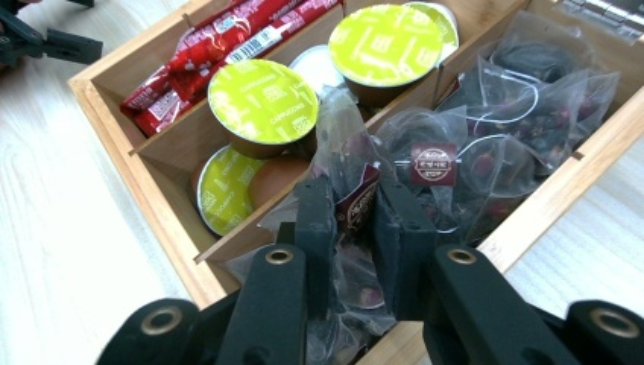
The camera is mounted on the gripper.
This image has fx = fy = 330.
Can I get the width of the small printed tag at 432,171? Tell me briefly.
Something like 1.8 centimetres.

Please tell me the depth of the light wooden compartment box as seen from the camera. Tell me briefly.
Roughly 17.3 centimetres from the viewpoint.

